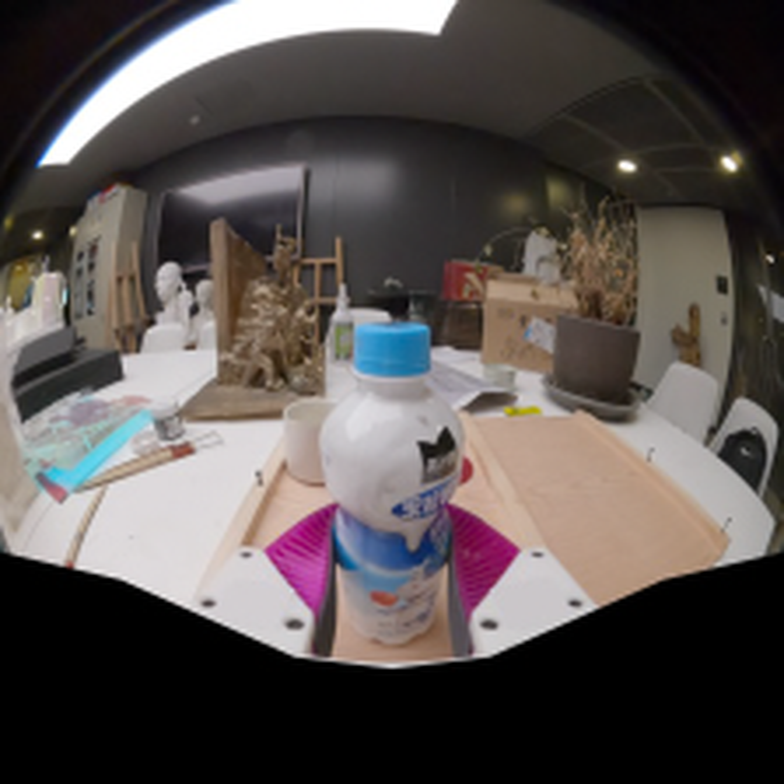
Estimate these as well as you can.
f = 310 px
A grasp on the bottle near x=393, y=449 requires a jaw opening of about 1.8 inches.
Of the bottle near x=393, y=449 and the white cup near x=309, y=453, the one with the larger depth is the white cup.
The distance from the camera to the potted dry plant is 21.4 inches.
